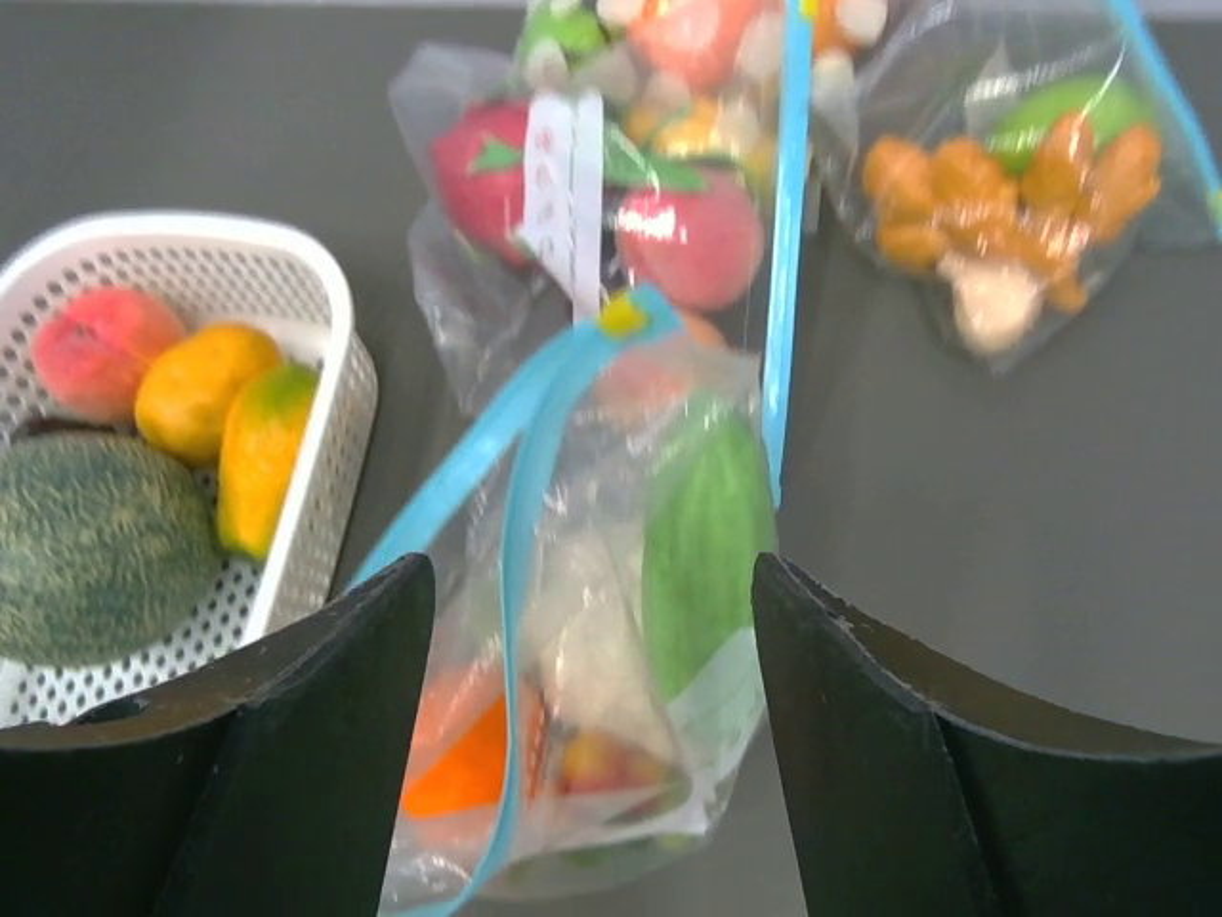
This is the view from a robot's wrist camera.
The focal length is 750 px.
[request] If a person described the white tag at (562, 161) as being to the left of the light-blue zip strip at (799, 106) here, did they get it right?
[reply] Yes
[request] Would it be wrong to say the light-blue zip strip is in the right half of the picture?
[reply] No
